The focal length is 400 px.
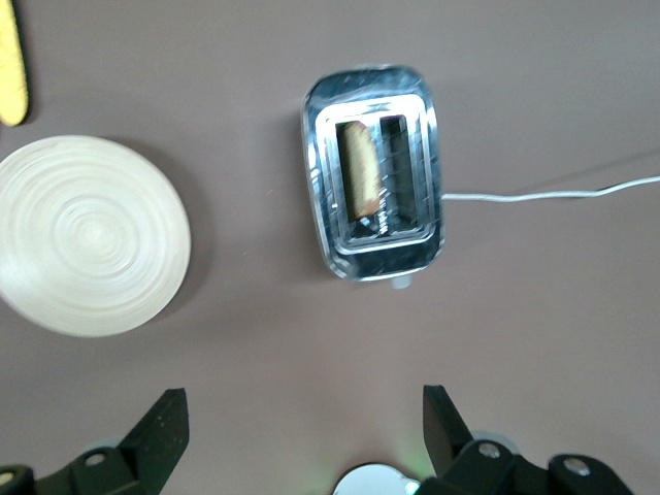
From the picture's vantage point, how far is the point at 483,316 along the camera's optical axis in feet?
2.312

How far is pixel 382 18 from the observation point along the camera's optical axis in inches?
23.59

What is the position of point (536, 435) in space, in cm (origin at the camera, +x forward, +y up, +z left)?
(75.9, -35.8, -39.2)

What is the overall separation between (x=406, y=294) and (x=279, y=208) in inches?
10.20

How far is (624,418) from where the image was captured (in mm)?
765

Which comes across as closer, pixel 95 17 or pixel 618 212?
pixel 95 17

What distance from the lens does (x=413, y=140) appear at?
462 mm

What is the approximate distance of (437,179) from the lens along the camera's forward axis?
47.4cm

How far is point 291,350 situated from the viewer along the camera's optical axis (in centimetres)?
69.1

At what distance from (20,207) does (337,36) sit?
1.802ft

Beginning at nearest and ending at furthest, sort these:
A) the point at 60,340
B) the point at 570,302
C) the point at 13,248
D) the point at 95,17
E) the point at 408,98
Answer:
the point at 408,98
the point at 95,17
the point at 13,248
the point at 60,340
the point at 570,302

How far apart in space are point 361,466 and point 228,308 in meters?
0.387

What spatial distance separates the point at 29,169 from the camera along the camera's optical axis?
588 millimetres

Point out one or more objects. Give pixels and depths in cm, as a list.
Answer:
- toaster (373, 175): 46.2 cm

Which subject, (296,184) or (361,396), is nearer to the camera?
(296,184)

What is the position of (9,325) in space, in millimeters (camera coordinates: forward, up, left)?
(656, -127, 536)

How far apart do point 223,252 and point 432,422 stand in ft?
1.842

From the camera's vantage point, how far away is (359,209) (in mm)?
477
